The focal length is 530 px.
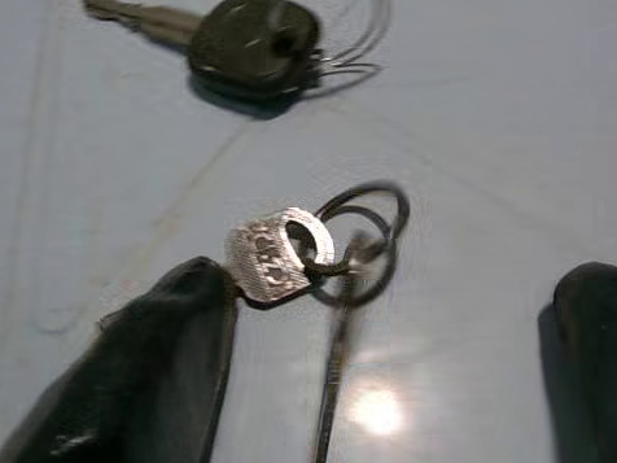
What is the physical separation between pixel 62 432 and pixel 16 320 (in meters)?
0.059

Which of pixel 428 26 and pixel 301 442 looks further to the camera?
pixel 428 26

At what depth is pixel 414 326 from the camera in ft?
0.355

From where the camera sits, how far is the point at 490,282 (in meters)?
0.114

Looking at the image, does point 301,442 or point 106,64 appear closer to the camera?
point 301,442

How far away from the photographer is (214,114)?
142mm

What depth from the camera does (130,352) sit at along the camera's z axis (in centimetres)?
6.9

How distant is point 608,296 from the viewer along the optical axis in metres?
0.082

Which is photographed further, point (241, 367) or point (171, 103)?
point (171, 103)

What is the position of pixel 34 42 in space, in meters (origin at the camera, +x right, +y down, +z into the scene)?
(-0.077, -0.053, 0.158)

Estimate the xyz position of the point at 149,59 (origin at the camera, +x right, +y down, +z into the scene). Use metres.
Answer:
(-0.044, -0.048, 0.153)

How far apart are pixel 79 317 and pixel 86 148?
0.152ft

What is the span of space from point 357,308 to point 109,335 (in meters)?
0.053

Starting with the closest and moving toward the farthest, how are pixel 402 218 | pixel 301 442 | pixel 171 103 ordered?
pixel 301 442, pixel 402 218, pixel 171 103

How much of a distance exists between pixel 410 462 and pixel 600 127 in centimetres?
10.3

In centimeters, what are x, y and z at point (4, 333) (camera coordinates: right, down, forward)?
(-6.0, 2.0, 10.8)

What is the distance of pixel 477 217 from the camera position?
4.85 inches

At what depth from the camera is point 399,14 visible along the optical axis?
0.162 metres

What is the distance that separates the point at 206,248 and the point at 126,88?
0.057 metres

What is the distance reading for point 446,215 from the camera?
0.123m

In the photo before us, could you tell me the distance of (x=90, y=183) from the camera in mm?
129

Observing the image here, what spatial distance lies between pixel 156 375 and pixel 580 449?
0.258ft

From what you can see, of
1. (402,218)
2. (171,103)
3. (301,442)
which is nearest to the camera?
(301,442)
